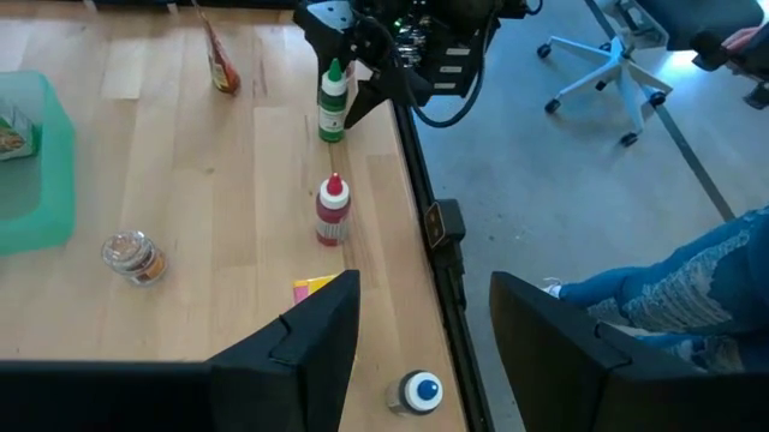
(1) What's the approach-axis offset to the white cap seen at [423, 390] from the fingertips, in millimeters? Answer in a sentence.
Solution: The forward offset of the white cap seen at [423, 390] from the gripper's fingertips along the gripper's axis is 137 mm.
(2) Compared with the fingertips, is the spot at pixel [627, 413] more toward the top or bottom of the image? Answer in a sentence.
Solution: The spot at pixel [627, 413] is closer to the bottom edge than the fingertips.
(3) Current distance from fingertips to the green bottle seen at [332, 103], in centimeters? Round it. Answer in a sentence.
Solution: From the end effector fingertips to the green bottle seen at [332, 103] it is 39 cm.
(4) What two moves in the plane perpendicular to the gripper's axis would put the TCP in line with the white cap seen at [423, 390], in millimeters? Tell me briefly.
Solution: Go 16 mm right and 168 mm down.
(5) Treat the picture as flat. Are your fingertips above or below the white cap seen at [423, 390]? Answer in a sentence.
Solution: In the picture, the fingertips are above the white cap seen at [423, 390].
